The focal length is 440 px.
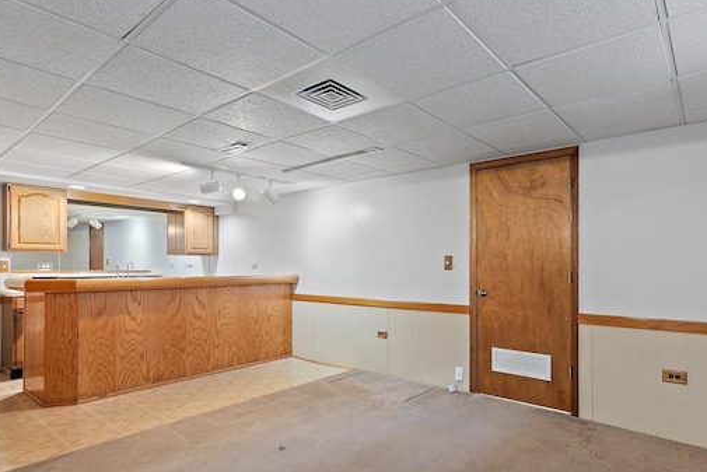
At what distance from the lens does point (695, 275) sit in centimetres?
282

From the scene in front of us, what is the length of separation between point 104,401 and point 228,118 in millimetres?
2738

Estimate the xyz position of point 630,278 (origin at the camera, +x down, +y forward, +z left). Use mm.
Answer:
(313, 3106, -2065)

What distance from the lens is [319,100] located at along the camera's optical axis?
2711mm

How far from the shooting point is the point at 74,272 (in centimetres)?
692

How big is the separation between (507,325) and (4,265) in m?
5.44

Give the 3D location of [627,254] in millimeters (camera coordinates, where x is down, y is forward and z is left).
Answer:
(137, 3131, -2055)

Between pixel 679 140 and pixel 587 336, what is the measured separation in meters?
1.56

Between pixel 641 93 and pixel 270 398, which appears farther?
pixel 270 398

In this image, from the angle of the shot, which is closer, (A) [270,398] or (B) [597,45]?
(B) [597,45]

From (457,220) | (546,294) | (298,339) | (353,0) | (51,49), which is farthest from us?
(298,339)

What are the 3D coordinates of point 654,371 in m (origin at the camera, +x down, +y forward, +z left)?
(0.97, 2.93, -2.14)

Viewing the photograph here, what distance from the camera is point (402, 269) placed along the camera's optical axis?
4586mm

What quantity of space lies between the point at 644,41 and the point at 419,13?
104cm

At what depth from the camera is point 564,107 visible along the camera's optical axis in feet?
8.82

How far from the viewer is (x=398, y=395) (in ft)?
12.8

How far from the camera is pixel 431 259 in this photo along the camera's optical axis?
4.34 metres

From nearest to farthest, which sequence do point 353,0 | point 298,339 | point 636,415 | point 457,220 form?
point 353,0 → point 636,415 → point 457,220 → point 298,339

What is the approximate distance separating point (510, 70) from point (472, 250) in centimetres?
204

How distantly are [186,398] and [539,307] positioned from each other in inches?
125

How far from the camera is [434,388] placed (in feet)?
13.5

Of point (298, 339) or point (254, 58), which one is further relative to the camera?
point (298, 339)

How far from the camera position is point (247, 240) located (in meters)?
6.52
